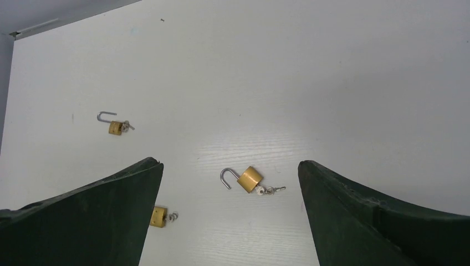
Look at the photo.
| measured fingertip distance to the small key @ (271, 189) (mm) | 284 |
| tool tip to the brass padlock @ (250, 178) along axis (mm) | 124 |
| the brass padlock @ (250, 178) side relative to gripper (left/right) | right |
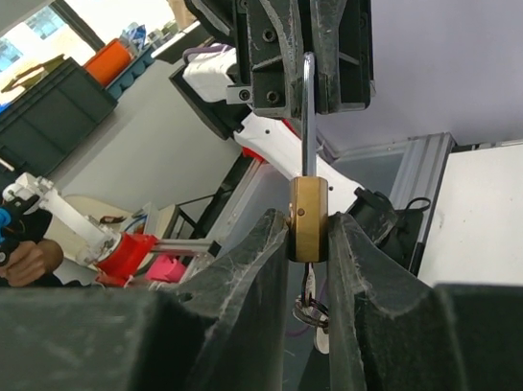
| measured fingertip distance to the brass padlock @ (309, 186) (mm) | 23 |
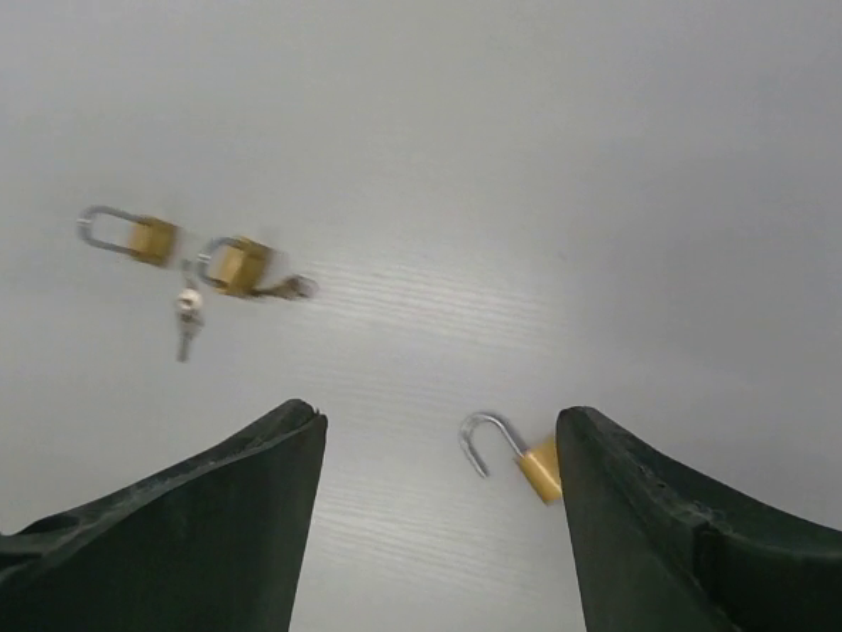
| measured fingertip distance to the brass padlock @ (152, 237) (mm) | 308 |
